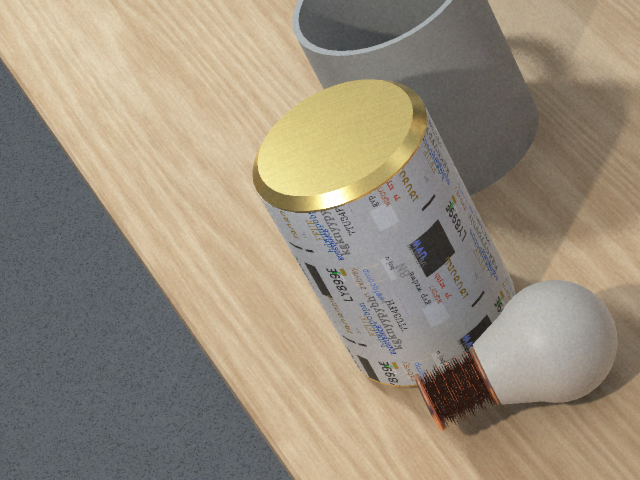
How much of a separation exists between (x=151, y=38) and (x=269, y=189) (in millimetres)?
340

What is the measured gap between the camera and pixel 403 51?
3.456 feet

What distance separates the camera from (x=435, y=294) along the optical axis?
0.995 m

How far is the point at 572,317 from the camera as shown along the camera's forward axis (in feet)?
3.146

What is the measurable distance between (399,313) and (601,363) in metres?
0.085

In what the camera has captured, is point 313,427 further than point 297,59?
No

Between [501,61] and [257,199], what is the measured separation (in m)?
0.144

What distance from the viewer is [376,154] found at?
38.03 inches

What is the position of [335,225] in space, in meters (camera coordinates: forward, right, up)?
(0.967, 0.006, 0.006)

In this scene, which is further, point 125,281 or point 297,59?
point 125,281

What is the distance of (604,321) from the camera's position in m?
0.966

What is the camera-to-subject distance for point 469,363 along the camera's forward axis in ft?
3.205

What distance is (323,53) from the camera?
1065mm

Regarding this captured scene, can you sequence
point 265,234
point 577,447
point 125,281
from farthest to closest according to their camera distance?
point 125,281, point 265,234, point 577,447

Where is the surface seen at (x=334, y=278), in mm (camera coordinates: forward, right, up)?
(990, 6, -15)

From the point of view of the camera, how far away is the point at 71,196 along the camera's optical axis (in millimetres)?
2360

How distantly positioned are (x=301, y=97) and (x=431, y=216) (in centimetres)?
24.4
